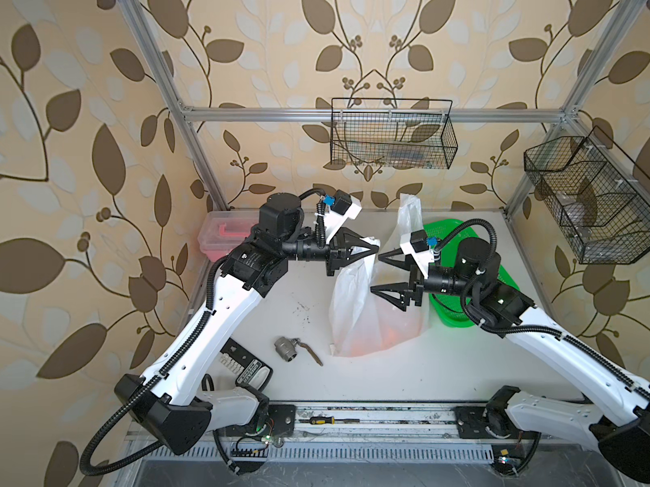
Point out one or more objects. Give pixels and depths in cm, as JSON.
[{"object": "side black wire basket", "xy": [609, 210], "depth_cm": 74.6}]
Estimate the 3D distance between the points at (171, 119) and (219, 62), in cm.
24.2
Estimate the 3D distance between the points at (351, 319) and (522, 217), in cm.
90.0
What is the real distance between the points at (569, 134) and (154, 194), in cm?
123.8
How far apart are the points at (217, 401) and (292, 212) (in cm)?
35.4
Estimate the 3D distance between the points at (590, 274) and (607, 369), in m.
0.565
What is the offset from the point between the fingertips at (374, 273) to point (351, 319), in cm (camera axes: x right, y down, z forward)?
-4.8, 10.9, 5.0
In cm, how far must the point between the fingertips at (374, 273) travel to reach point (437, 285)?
13.0
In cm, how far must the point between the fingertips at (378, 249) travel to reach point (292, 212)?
18.7
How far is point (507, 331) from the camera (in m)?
0.503
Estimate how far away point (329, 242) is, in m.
0.538
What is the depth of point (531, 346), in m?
0.488
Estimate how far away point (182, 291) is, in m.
0.985
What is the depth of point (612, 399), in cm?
40.9
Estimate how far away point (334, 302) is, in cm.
70.1
